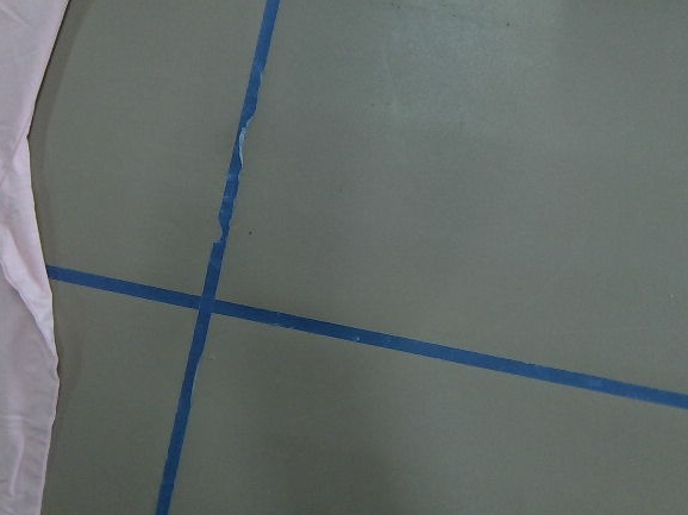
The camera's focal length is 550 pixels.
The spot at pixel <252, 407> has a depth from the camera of 0.398 m.
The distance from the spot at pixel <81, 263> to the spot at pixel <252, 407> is 0.165 m.
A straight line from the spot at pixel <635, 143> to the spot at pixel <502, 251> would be 0.122 m long.
